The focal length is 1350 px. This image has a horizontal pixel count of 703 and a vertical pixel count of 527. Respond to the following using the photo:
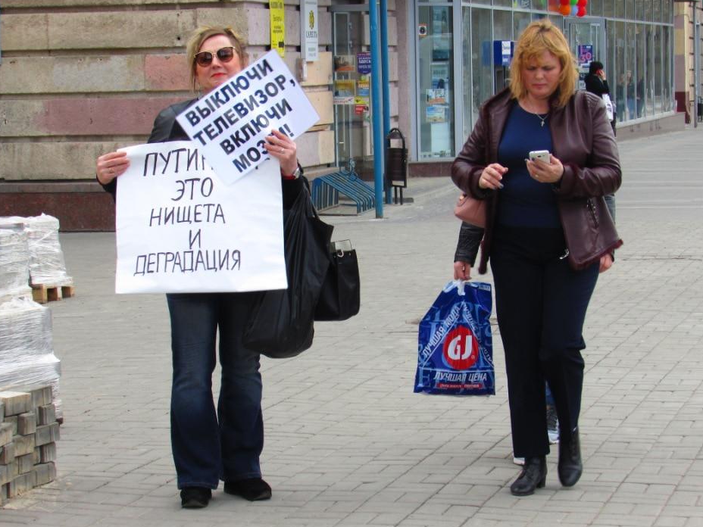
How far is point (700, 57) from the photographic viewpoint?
4572 cm

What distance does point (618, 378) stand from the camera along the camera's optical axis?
7417mm

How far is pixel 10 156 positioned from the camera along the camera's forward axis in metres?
15.9

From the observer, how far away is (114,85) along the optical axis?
15.5 metres

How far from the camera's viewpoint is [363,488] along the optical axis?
17.8 ft

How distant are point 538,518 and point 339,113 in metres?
14.9

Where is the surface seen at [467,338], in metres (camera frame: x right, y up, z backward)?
(0.48, -0.31, -5.58)

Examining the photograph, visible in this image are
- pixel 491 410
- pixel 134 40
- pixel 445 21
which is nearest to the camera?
pixel 491 410

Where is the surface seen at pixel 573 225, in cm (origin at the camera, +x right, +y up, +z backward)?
(83, 14, -506)

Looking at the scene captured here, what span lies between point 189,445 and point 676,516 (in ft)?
5.98

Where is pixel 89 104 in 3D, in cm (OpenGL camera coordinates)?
(-304, 185, -1564)

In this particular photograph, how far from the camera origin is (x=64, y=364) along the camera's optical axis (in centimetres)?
840

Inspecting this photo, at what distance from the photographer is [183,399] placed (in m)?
5.12

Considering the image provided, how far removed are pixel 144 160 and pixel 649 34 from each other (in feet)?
117

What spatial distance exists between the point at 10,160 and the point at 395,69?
26.3 ft

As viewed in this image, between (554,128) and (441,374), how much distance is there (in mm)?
1158

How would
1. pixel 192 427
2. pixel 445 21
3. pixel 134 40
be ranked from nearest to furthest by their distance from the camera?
pixel 192 427 < pixel 134 40 < pixel 445 21

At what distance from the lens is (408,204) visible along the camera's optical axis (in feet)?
61.4

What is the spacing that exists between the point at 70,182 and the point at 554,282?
1148 centimetres

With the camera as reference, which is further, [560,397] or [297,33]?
[297,33]

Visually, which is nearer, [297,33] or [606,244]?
[606,244]

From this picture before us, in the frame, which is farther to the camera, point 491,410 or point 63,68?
point 63,68

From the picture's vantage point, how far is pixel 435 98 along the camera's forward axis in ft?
76.2
